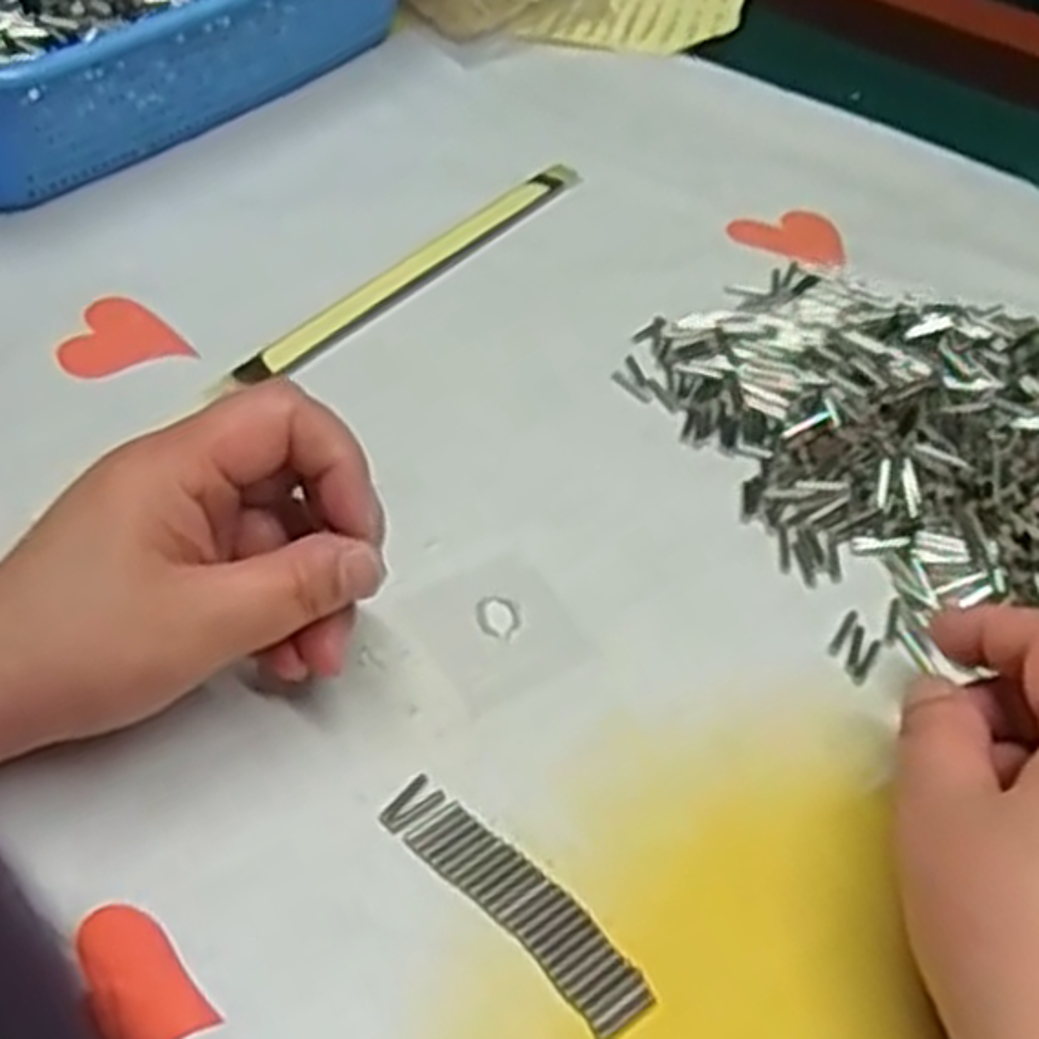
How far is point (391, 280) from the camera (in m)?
0.515
